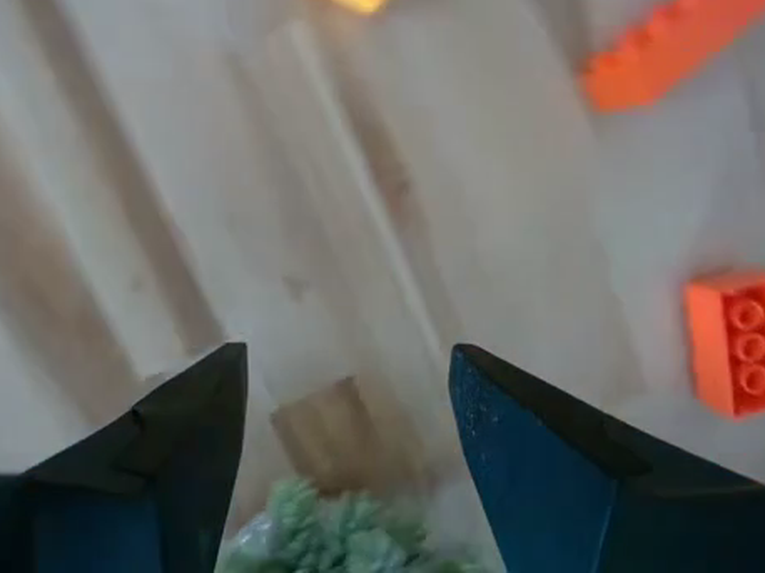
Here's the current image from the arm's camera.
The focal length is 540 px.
From the orange block located at 667,47, is the gripper toward the right or left edge of the image?
Options: left | right
Answer: left
Will moving the gripper forward by 0.06m undershoot the orange block located at 667,47 at the fingertips?
Options: Yes | No
Answer: Yes
Which vertical image direction gets the gripper lined up with the orange block located at 667,47?
Options: down | up
Answer: up
